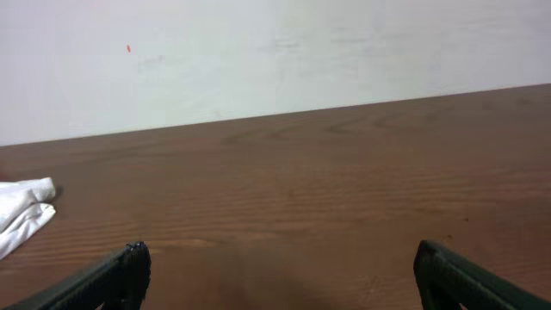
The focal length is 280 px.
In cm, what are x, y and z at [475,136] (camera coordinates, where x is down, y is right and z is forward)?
(-3.3, 34.0, 47.5)

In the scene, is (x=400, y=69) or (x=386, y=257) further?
(x=400, y=69)

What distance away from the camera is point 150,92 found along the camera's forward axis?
571 mm

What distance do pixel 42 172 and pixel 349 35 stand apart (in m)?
0.621

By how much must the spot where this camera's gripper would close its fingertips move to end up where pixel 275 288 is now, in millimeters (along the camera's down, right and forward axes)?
(92, 0, 170)

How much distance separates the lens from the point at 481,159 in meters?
0.417

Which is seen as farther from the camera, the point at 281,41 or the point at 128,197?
the point at 281,41

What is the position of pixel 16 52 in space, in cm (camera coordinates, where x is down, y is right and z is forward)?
(-19.0, -48.2, 51.2)

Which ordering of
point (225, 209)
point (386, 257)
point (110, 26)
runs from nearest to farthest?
point (386, 257)
point (225, 209)
point (110, 26)

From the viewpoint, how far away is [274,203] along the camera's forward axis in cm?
36.9

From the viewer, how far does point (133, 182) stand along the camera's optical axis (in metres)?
0.434

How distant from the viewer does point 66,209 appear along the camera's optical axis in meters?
0.391

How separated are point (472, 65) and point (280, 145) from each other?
18.89 inches

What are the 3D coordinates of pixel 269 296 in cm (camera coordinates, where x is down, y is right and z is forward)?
(13.0, -0.7, 25.8)

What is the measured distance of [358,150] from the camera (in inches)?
18.33

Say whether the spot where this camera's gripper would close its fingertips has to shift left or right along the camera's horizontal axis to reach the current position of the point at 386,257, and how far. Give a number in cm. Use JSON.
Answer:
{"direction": "right", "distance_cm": 11.3}

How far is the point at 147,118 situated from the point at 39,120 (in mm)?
219

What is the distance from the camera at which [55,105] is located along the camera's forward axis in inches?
22.19

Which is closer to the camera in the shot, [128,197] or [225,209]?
[225,209]

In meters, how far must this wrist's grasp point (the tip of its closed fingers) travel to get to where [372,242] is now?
0.238

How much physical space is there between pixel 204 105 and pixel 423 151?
1.407 ft

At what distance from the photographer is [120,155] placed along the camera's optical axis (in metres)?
0.515

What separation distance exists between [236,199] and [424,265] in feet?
1.023

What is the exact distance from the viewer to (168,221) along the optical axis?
354mm

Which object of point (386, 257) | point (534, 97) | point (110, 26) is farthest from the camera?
point (534, 97)

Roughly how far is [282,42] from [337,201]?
13.62 inches

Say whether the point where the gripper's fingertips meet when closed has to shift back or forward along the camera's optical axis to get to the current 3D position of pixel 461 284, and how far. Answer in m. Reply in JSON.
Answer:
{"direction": "back", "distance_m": 0.024}
